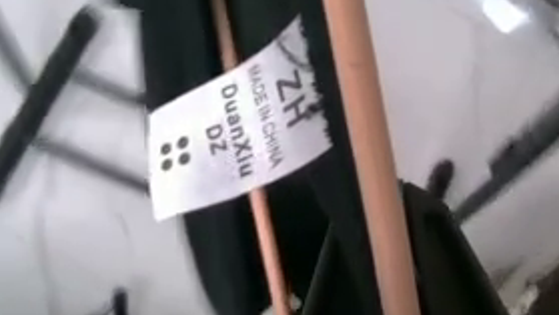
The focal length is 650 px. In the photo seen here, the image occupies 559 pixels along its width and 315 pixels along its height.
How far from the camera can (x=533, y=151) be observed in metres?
0.636

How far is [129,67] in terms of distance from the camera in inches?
48.58

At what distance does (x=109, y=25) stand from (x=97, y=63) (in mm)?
79

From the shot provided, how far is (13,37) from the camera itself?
1239mm

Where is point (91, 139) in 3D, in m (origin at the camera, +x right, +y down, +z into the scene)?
(-0.329, -0.029, 1.181)

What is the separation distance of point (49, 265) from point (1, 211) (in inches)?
4.91

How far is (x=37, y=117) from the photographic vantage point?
3.825ft

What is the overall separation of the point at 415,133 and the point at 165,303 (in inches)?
21.88

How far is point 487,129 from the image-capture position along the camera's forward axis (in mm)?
1248

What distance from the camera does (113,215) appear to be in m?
1.136

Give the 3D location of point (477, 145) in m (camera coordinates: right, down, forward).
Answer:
(0.383, -0.023, 1.234)

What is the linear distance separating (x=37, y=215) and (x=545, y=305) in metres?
0.900

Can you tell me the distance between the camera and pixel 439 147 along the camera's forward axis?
1227 millimetres

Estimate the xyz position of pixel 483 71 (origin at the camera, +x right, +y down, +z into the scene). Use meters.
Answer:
(0.411, -0.172, 1.294)

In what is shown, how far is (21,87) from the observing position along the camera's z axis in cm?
118.8

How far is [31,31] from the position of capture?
4.088 feet
